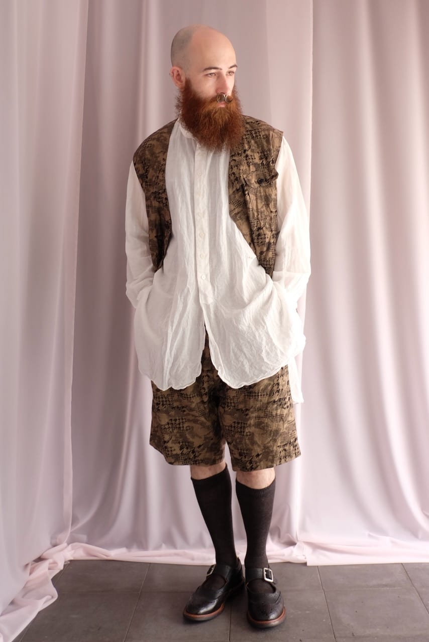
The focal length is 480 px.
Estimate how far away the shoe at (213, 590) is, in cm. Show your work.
Opposite edges: (238, 559), (195, 622)
True span across the view ≈ 24.8 cm
Span in pixels = √((238 - 195)² + (622 - 559)²) = 76 px
Distance from the camera = focal length · true span / span in pixels = 480 · 24.8 / 76 = 156.6 cm
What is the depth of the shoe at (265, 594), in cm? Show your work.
Opposite edges: (259, 568), (268, 628)
True span across the view ≈ 19.8 cm
Span in pixels = √((268 - 259)² + (628 - 568)²) = 61 px
Distance from the camera = focal length · true span / span in pixels = 480 · 19.8 / 61 = 155.8 cm
